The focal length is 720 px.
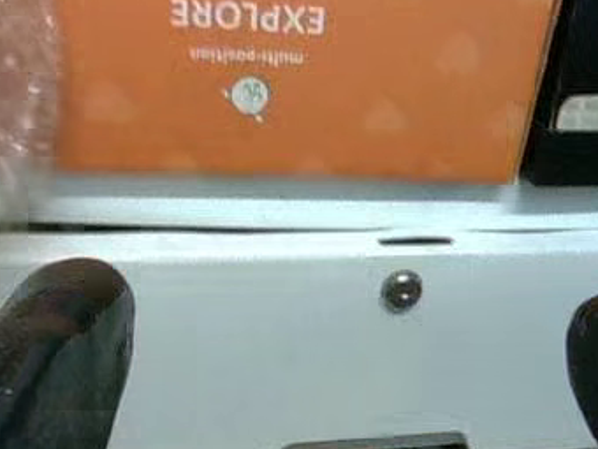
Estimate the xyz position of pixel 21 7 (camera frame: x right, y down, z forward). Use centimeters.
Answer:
(-10.0, -7.8, 26.7)

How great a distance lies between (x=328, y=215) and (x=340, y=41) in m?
0.088

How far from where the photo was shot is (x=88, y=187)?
0.334 meters

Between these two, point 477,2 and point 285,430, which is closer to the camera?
point 477,2

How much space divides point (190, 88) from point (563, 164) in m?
0.185

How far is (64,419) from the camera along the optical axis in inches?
2.92

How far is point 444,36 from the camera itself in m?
0.324

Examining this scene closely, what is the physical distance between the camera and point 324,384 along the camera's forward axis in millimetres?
384

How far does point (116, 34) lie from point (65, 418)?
0.829ft

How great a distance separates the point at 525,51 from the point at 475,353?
161 mm

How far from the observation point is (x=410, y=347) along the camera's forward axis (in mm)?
382

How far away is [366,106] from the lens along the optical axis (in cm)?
33.4

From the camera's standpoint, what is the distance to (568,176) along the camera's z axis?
14.17 inches

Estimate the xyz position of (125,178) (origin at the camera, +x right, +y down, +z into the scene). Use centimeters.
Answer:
(-8.0, -2.1, 33.5)

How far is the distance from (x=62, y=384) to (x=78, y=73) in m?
0.253

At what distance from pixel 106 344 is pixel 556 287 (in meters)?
0.333

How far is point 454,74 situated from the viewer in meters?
0.333

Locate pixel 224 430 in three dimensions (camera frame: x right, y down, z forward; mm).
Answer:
(-41, 113, 387)

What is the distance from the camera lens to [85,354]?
0.080m
